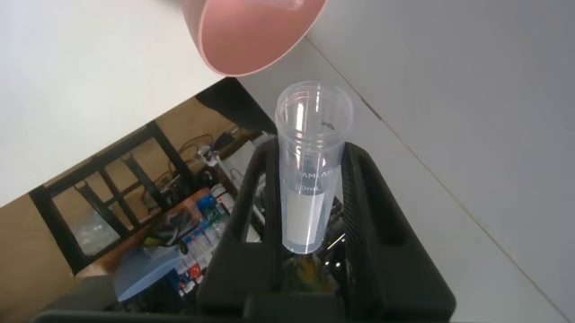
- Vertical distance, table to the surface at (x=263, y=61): 68 mm
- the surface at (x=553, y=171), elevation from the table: 340 mm
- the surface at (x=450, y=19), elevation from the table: 167 mm
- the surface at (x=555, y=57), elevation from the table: 251 mm
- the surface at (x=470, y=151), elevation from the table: 288 mm
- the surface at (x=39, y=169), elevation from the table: 0 mm
